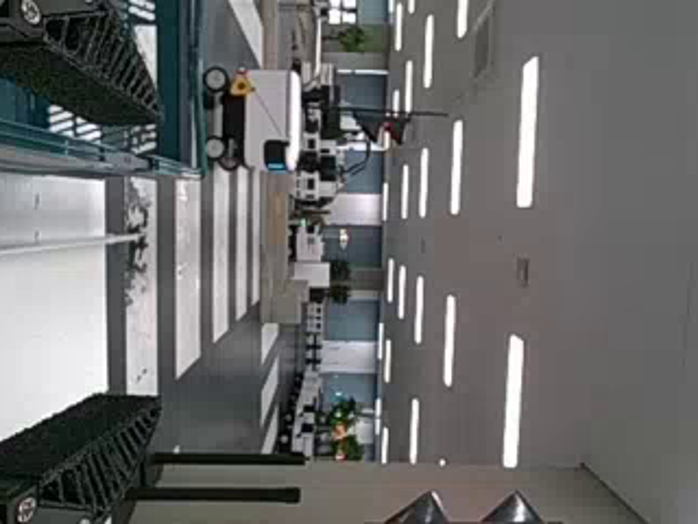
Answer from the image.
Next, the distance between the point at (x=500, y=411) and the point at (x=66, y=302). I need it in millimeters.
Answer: About 4659 millimeters.
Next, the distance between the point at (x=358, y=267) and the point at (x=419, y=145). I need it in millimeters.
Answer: About 4899 millimeters.
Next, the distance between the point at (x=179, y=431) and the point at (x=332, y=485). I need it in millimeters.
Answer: About 1162 millimeters.
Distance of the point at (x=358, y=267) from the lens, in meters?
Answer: About 13.117 meters.
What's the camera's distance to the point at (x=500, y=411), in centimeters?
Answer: About 458.6 centimeters.
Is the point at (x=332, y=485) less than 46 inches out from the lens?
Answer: No.
